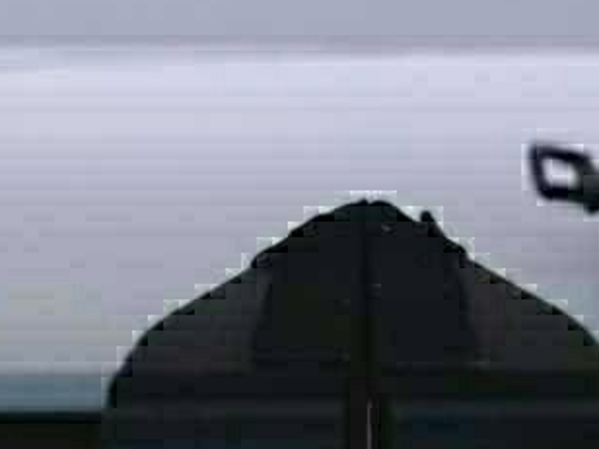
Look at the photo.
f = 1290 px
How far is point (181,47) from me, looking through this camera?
Looks like 128.6 centimeters.
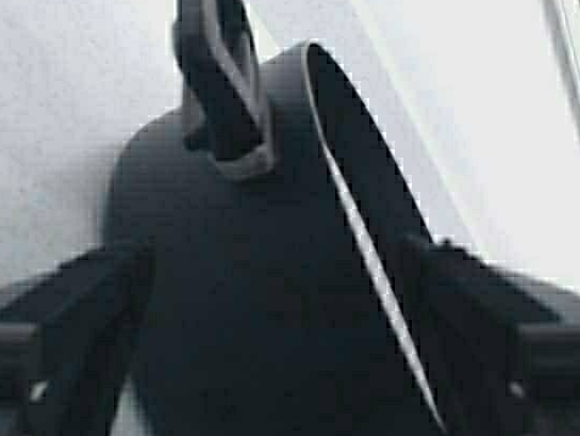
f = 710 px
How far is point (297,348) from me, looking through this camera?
Looks like 23.4 centimeters.
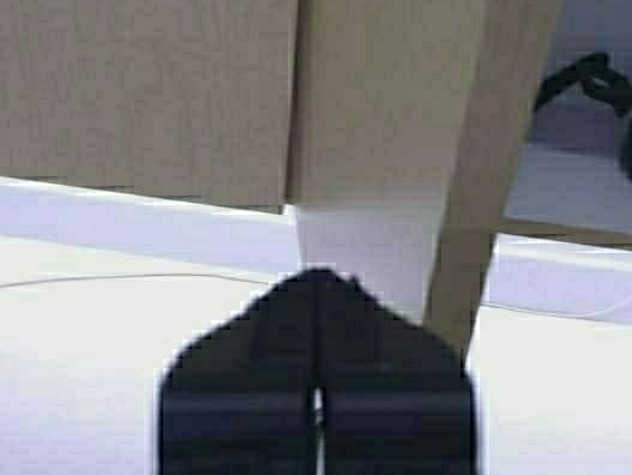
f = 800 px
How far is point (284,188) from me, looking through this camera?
Looks like 69.8 centimeters.
